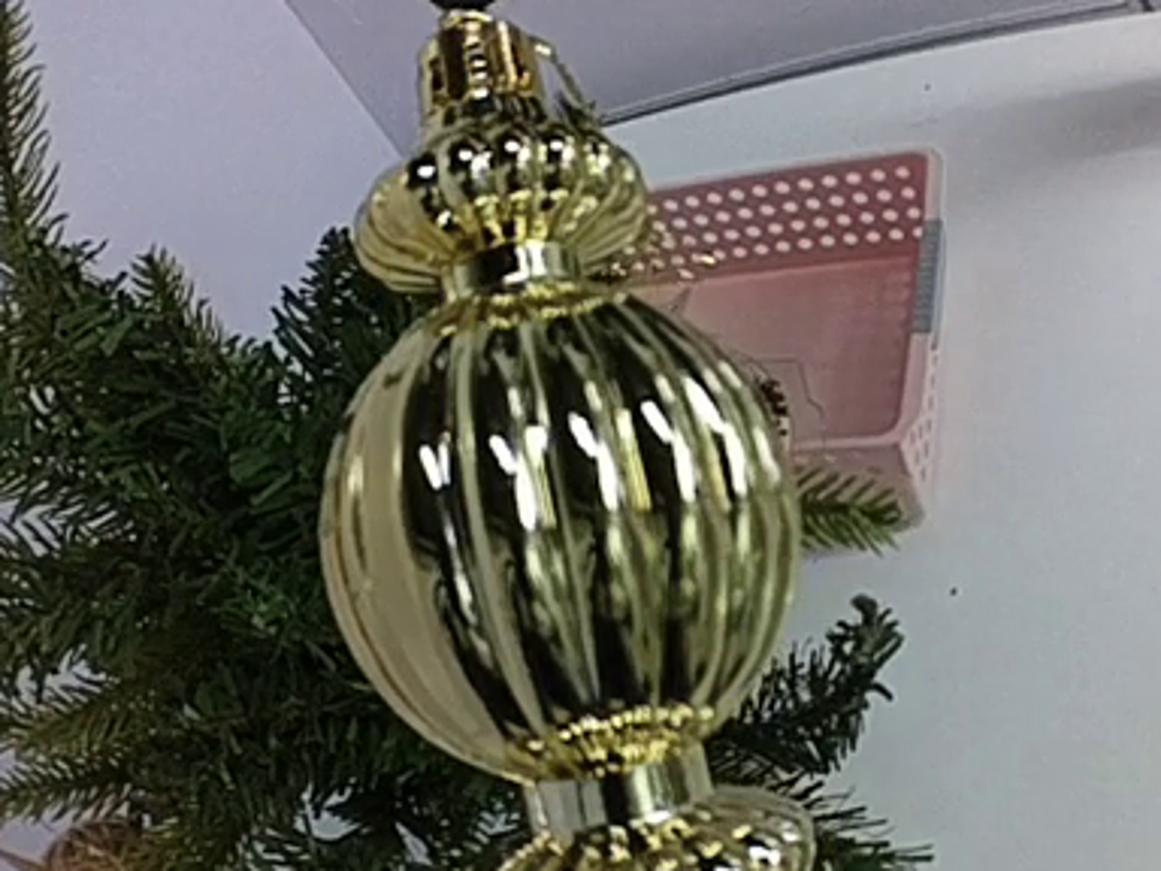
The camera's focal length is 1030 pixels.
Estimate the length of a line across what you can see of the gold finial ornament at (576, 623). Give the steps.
Physical span ≈ 3.5 cm
Edge pixels: (352, 644), (788, 605)
Span in the image = √((788 − 352)² + (644 − 605)²) = 438 px
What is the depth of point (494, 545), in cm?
6.9
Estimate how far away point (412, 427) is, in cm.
7.4
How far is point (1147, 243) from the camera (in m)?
0.564
